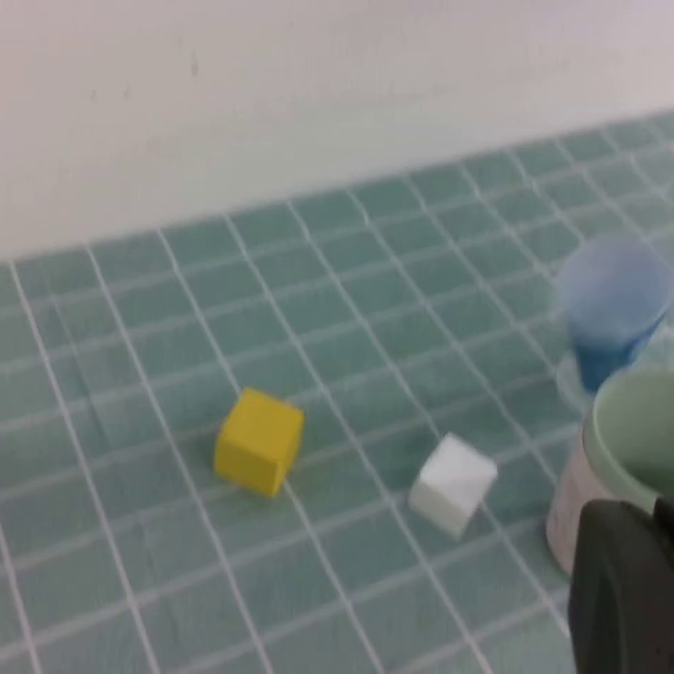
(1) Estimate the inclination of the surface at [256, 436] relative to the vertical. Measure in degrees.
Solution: approx. 88 deg
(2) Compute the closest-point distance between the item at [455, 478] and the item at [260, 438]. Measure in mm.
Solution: approx. 64 millimetres
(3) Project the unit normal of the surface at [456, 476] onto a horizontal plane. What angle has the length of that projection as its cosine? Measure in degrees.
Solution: approx. 88 deg
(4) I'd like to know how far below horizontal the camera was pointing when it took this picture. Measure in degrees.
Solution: approx. 47 deg
